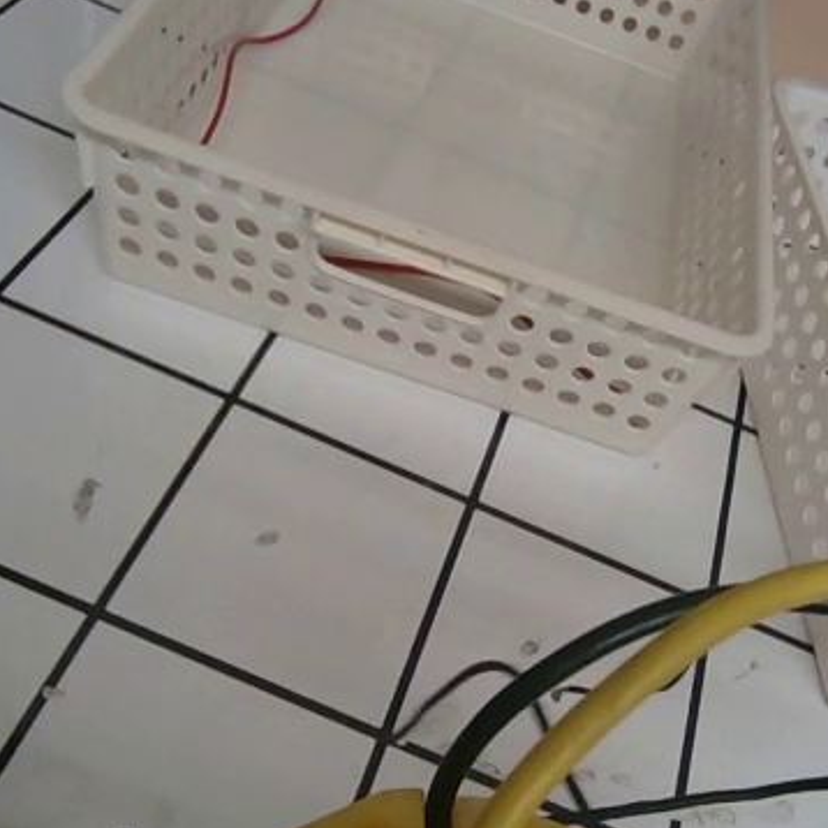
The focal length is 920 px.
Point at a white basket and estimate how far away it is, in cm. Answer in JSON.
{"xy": [526, 126], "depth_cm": 48.9}
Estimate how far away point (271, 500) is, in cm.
32.8
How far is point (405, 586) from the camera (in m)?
0.322
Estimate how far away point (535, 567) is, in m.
0.340
